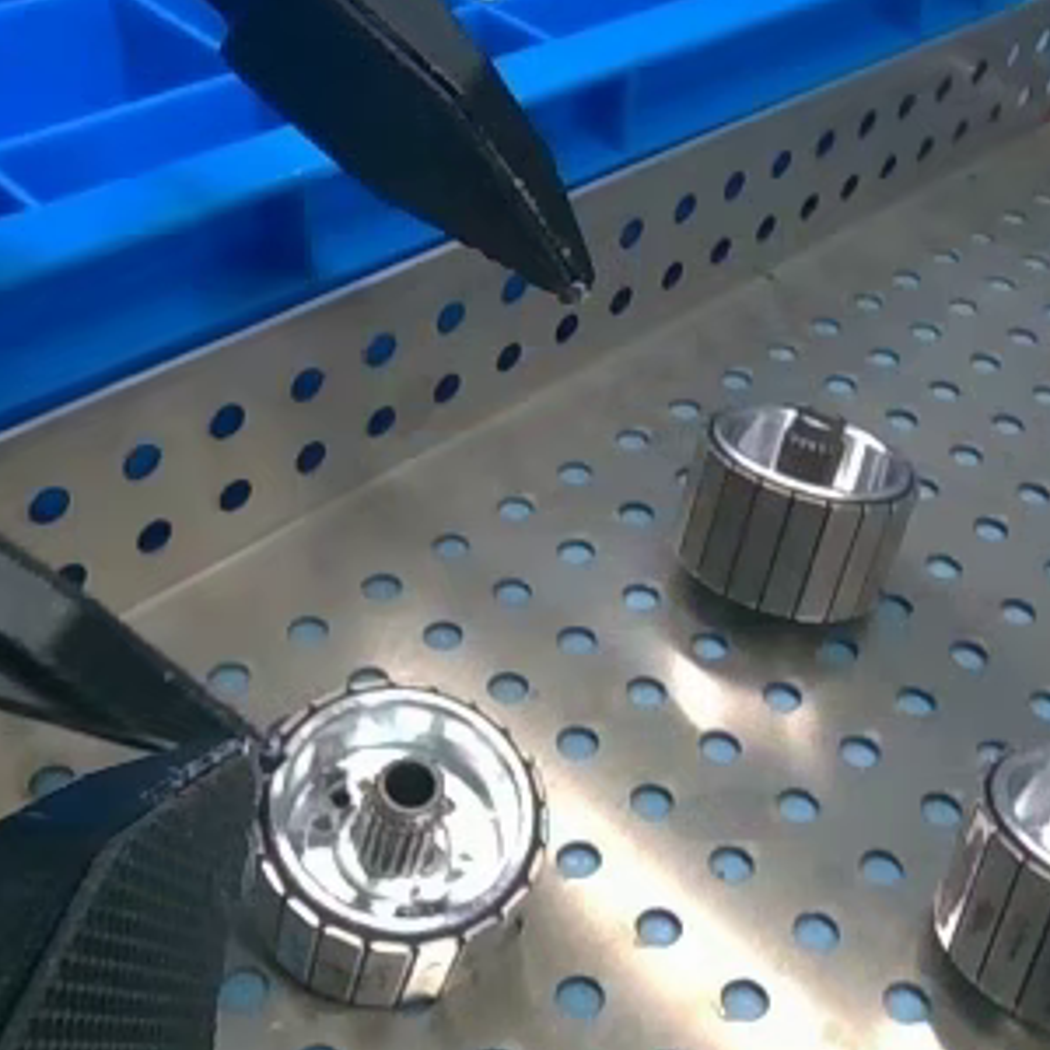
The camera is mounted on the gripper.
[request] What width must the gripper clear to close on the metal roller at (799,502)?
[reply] about 3.6 cm
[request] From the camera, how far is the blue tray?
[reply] about 20.0 cm
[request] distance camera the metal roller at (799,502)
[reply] about 22.4 cm
